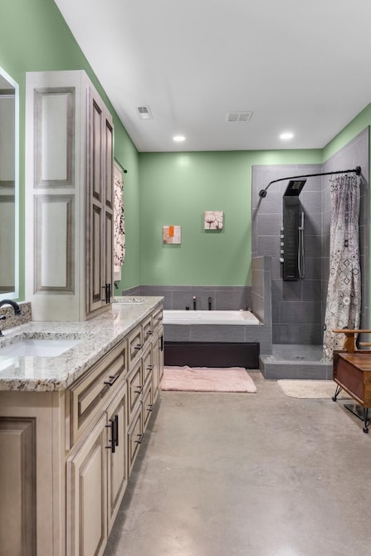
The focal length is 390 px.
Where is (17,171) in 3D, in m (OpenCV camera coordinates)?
(-0.93, -0.59, 2.11)

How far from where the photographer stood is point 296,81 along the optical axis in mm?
3598

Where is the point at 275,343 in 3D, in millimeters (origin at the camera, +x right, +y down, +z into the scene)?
(1279, 932, 5608)

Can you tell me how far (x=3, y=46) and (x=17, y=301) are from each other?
4.35ft

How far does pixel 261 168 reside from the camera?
5.68 m

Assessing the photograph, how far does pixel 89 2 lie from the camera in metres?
2.47

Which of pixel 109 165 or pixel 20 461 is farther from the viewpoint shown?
pixel 109 165

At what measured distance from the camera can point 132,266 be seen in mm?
5377

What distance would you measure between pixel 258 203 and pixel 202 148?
1136 mm

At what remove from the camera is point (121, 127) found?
15.3 feet

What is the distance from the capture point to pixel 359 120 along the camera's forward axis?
14.3 feet

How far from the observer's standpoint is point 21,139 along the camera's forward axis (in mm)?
2146

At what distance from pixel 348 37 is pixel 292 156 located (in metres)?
2.79

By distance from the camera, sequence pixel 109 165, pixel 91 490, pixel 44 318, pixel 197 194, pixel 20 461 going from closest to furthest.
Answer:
pixel 20 461 < pixel 91 490 < pixel 44 318 < pixel 109 165 < pixel 197 194

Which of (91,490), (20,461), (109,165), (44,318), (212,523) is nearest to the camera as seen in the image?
(20,461)

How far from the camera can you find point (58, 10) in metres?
2.54

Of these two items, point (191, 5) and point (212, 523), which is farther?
point (191, 5)

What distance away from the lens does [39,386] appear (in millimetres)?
1028

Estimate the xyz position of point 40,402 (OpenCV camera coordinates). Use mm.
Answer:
(-398, 341, 1059)

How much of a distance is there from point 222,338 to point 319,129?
2855 mm

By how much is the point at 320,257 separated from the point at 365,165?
1629mm

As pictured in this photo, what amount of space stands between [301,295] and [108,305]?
3.56 metres

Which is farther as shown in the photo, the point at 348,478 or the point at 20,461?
the point at 348,478
